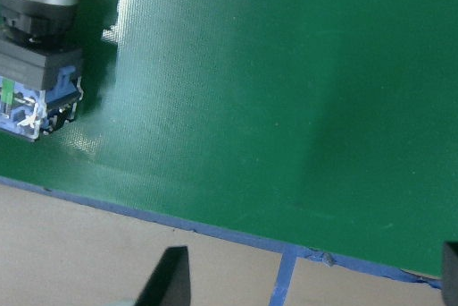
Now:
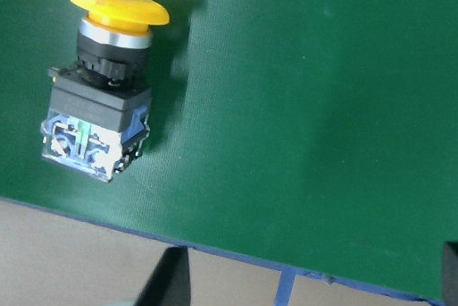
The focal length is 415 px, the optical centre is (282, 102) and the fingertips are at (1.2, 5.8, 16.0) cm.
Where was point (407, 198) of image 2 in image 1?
[411, 184]
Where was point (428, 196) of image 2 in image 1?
[431, 185]
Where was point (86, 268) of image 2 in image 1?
[85, 252]
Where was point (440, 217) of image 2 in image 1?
[442, 209]
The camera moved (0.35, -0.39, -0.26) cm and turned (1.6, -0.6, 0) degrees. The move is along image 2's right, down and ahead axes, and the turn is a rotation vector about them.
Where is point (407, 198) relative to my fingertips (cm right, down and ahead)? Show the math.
Match in image 1: (411, 184)
Lens distortion: small, but the shift is too small to rely on once the turn is undone
Depth by eye ≈ 19.7 cm
Right of the camera = (x - centre x) * depth / focal length = (407 - 282) * 19.7 / 415 = 5.9 cm
Down from the camera = (y - centre y) * depth / focal length = (198 - 102) * 19.7 / 415 = 4.6 cm
From the fingertips = (right, down, depth) - fingertips = (5.9, 4.6, 19.7) - (1.2, 5.8, 16.0) = (4.7, -1.2, 3.7) cm
Between the fingers? no
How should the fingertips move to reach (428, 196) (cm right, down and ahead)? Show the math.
Match in image 1: (431, 185)
Lens distortion: small
Without the rotation = (431, 185) rotated by (-1.6, 0.6, 0) degrees = (437, 197)
Disparity in x = 437 - 428 = 9 px, too small to triangulate
Depth by eye ≈ 19.6 cm
Right of the camera = (x - centre x) * depth / focal length = (428 - 282) * 19.6 / 415 = 6.9 cm
Down from the camera = (y - centre y) * depth / focal length = (196 - 102) * 19.6 / 415 = 4.4 cm
From the fingertips = (right, down, depth) - fingertips = (6.9, 4.4, 19.6) - (1.2, 5.8, 16.0) = (5.7, -1.4, 3.6) cm
Between the fingers? no
